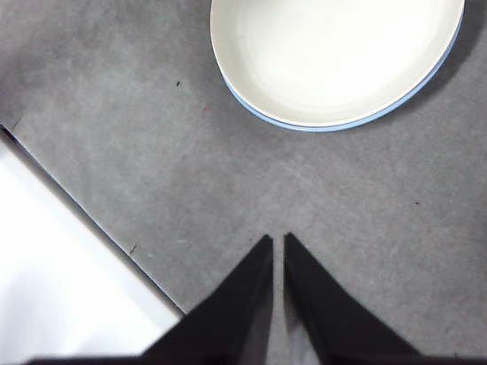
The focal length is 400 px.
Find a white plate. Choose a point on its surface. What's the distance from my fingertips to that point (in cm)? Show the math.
Where the fingertips would meet: pixel (279, 247), depth: about 12.3 cm
White plate: pixel (331, 29), depth: about 33.6 cm
Ahead = object depth - fingertip depth = 33.6 - 12.3 = 21.3 cm
Right of the fingertips: about 4.6 cm
Down from the fingertips: about -13.3 cm
Total distance = sqrt(ahead^2 + right^2 + down^2) = sqrt(21.3^2 + 4.6^2 + (-13.3)^2) = 25.5 cm
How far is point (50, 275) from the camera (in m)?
0.38
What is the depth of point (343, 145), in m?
0.31
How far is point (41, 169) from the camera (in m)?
0.42
